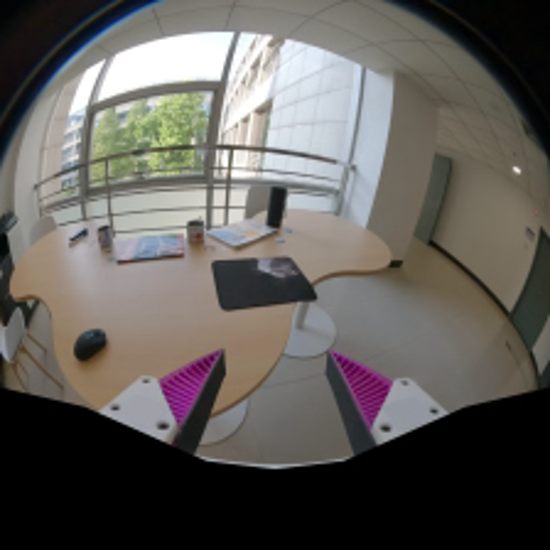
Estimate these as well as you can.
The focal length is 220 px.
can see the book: 1
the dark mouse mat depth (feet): 2.2
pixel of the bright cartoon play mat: not in this picture
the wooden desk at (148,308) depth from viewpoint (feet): 1.6
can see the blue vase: 0
